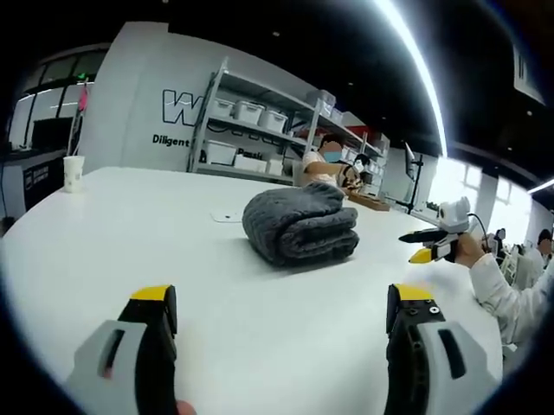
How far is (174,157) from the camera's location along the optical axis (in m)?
2.137

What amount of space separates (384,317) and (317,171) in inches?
55.99

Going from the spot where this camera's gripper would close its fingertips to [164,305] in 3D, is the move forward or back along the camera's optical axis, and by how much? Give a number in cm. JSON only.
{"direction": "back", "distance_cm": 4.9}

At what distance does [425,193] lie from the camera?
13.610 feet

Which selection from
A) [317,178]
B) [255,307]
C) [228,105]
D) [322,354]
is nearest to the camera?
[322,354]

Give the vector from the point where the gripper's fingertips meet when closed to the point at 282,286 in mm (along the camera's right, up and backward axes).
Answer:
(6, -44, -79)

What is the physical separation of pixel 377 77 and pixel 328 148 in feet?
6.832

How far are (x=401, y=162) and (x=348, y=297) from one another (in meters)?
5.891

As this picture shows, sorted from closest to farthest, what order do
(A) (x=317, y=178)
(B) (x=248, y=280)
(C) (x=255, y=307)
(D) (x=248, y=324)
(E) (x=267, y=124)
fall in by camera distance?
1. (D) (x=248, y=324)
2. (C) (x=255, y=307)
3. (B) (x=248, y=280)
4. (A) (x=317, y=178)
5. (E) (x=267, y=124)

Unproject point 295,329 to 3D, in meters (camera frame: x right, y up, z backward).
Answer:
(0.014, -0.113, -0.140)

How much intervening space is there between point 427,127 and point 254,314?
16.743 feet

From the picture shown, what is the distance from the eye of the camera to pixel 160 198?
15.29 inches

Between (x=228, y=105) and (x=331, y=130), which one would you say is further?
(x=331, y=130)

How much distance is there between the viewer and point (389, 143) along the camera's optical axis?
4.783m

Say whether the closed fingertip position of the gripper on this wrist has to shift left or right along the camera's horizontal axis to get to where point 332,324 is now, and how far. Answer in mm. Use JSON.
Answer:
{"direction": "right", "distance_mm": 56}

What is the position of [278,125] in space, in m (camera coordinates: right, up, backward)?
(-0.021, 1.057, -2.221)

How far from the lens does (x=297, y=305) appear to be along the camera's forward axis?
0.574 feet

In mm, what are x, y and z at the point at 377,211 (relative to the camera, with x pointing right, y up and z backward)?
(660, -30, -1110)

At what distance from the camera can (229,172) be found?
257.4 cm

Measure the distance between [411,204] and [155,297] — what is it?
228.7cm

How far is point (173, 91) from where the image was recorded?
1778 millimetres

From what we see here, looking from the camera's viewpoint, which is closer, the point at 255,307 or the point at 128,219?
the point at 255,307

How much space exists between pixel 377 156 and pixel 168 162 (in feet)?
15.487

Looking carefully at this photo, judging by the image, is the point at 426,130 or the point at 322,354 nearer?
the point at 322,354

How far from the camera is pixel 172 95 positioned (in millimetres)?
1800

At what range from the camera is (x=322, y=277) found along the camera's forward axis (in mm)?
238

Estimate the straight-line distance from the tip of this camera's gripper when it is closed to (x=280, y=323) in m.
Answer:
0.062
